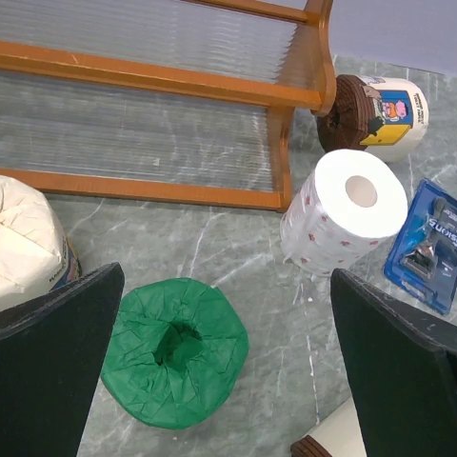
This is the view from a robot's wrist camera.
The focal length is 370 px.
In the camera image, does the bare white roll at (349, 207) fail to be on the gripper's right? No
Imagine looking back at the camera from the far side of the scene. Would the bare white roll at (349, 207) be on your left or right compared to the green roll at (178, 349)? Left
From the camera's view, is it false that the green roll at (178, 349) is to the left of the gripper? No
